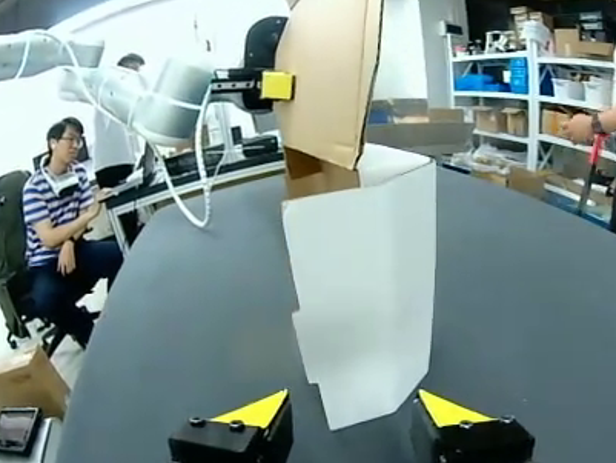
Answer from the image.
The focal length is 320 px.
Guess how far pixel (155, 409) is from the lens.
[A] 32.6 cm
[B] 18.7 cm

[B]

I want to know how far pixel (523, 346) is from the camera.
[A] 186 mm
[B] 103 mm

[A]

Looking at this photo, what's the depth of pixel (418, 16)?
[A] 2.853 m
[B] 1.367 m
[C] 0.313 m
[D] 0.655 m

[A]

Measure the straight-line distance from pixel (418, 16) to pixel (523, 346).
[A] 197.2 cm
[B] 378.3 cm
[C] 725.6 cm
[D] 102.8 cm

[B]

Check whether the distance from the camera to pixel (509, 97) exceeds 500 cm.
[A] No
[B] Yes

[A]

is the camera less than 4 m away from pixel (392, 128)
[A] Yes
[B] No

[A]

